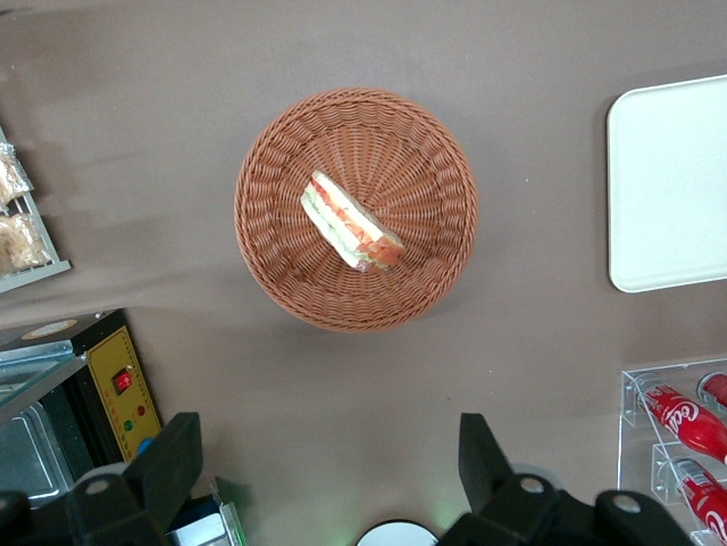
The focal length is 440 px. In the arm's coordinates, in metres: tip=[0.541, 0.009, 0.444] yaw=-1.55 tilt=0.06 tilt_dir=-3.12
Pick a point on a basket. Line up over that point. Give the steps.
Basket: pixel (382, 147)
Spot straight below the gripper: (353, 263)
Gap right in the image ~ 0.037 m
Gap up in the image ~ 0.125 m
Image right, in the arm's axes = (cos(yaw), sin(yaw)) = (cos(-1.55), sin(-1.55)) = (0.021, -1.000)
Image up, in the arm's axes = (-sin(yaw), cos(yaw)) = (1.000, 0.021)
Move = gap right * image right + gap up * image up = 0.037 * (0.021, -1.000) + 0.125 * (1.000, 0.021) = (0.126, -0.034) m
New position = tip + move = (0.541, 0.009) + (0.126, -0.034) = (0.667, -0.025) m
Distance to move = sqrt(0.126**2 + (-0.034)**2) = 0.131 m
Already lined up (within 0.02 m)? 0.131 >= 0.02, so no
